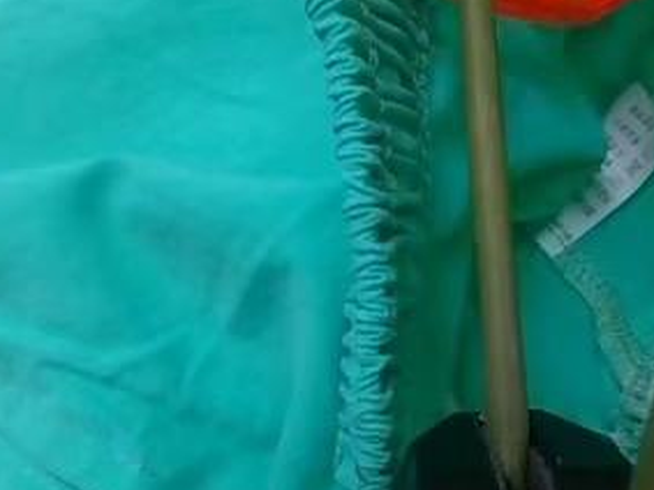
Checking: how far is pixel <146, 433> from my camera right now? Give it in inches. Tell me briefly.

About 5.0 inches from the camera.

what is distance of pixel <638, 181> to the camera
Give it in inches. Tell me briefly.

Roughly 5.1 inches from the viewpoint.

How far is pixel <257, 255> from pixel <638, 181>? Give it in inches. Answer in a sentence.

It's about 2.2 inches.

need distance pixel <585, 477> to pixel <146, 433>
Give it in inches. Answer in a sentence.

They're about 2.8 inches apart.

